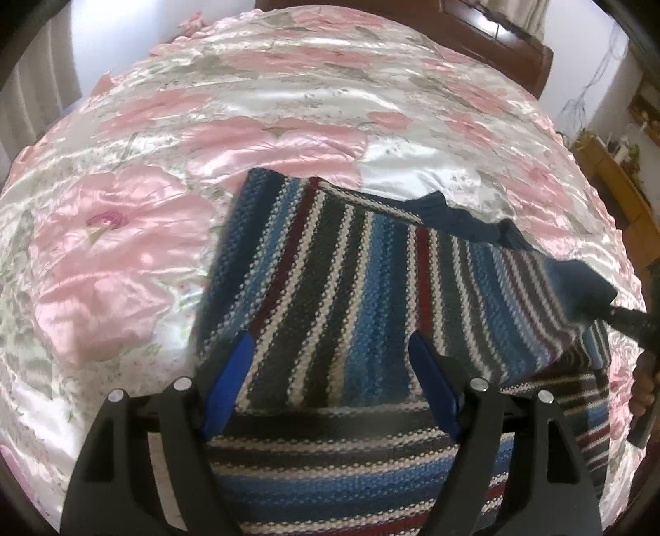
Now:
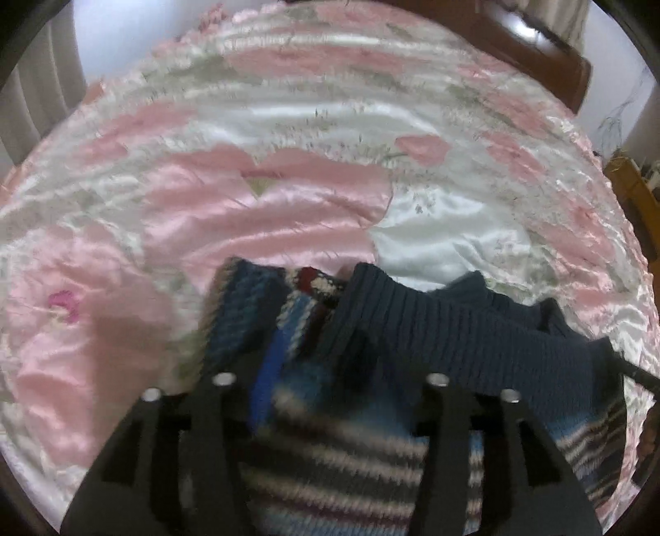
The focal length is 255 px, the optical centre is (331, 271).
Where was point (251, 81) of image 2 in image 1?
[249, 75]
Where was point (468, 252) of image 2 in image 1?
[429, 180]
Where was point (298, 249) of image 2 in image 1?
[305, 171]
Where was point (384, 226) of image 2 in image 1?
[364, 160]
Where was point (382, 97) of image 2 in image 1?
[355, 86]
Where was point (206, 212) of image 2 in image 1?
[238, 149]
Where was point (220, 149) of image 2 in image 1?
[236, 119]
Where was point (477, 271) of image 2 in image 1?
[438, 191]
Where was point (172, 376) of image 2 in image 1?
[215, 250]
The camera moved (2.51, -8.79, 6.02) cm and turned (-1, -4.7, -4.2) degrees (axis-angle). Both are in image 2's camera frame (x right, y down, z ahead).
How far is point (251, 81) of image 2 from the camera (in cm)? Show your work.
Match in image 1: (249, 75)
Lens distortion: too large to triangulate
Estimated depth ≈ 28.7 cm
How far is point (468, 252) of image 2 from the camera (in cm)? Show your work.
Match in image 1: (429, 180)
Lens distortion: too large to triangulate
Estimated depth ≈ 20.1 cm
